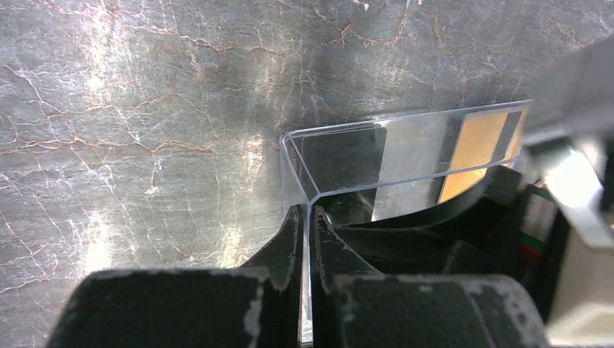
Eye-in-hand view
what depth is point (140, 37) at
About 13.6 cm.

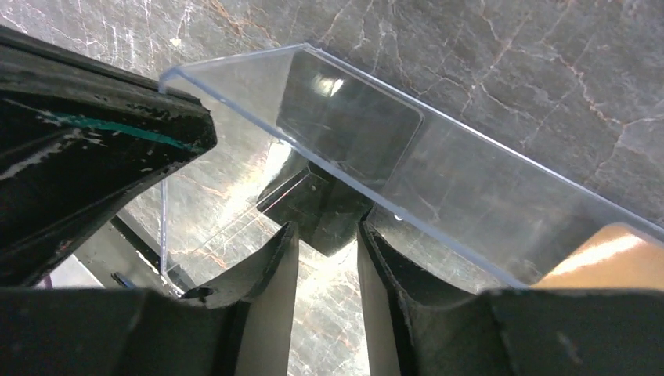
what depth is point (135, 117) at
About 7.8 cm.

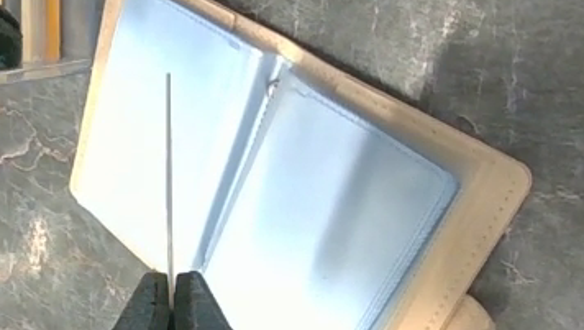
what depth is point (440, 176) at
About 19.8 cm.

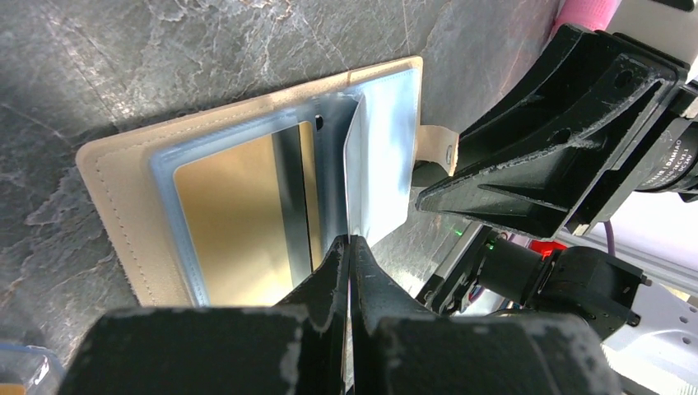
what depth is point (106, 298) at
About 10.7 cm.

